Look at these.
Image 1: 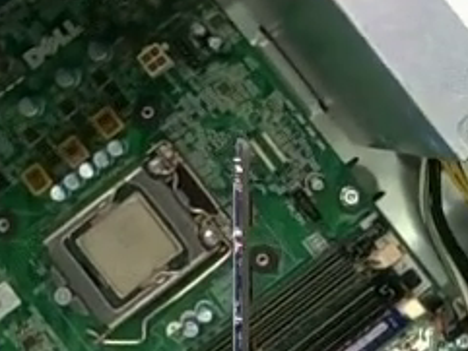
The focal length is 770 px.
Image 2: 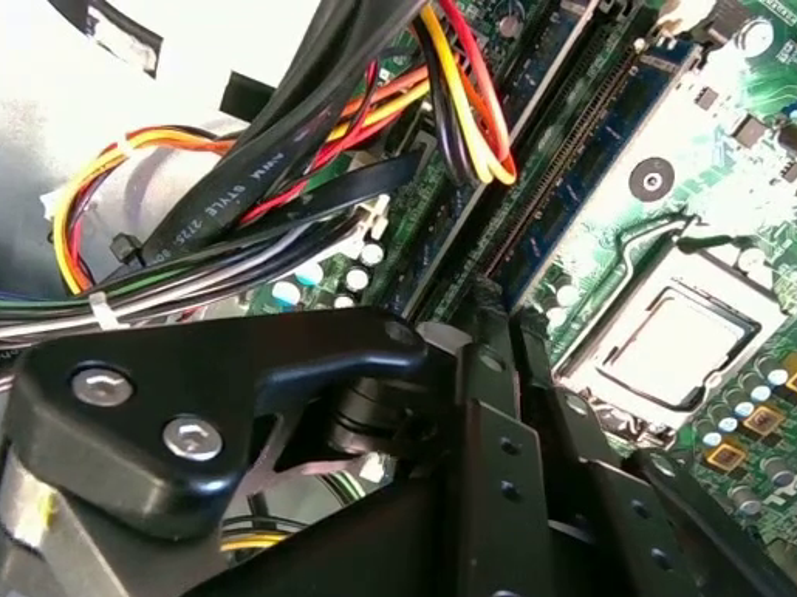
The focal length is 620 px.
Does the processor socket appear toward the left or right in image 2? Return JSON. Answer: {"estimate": "right"}
